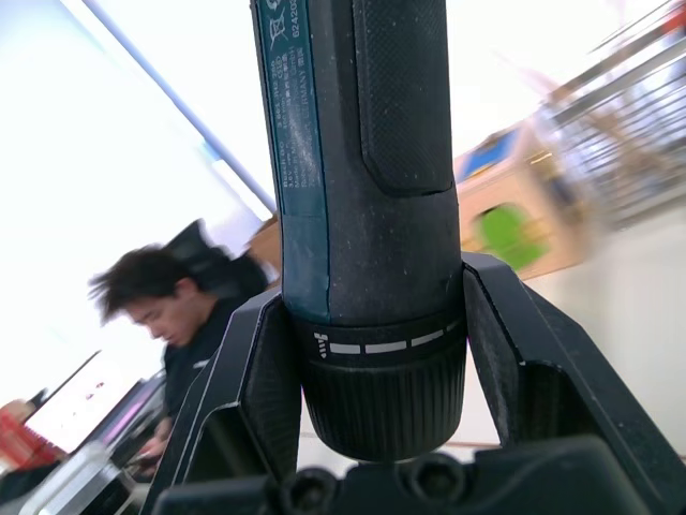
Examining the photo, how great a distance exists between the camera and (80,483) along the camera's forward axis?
0.218 meters

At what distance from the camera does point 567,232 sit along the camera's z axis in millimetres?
393

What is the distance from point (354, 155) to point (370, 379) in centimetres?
4.1

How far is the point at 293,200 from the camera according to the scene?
0.248 feet

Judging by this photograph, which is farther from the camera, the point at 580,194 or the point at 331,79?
the point at 580,194

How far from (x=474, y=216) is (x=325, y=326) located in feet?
1.139

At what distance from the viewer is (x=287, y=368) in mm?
81

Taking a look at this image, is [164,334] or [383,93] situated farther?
[164,334]

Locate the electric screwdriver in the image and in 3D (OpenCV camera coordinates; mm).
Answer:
(359, 193), at (3, -10, 71)

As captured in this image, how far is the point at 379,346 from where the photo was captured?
0.252 feet

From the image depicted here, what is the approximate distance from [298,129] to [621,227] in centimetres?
39.7

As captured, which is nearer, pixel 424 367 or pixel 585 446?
pixel 585 446

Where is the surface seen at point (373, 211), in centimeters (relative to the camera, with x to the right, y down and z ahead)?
(0.5, -0.7, 7.1)

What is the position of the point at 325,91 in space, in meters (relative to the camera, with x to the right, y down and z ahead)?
(-0.003, -0.026, 0.068)

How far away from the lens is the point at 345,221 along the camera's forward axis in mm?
72

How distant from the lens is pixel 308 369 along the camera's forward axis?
0.275 feet

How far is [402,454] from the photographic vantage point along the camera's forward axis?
8.6cm

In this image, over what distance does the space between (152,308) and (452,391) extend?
41.83 inches
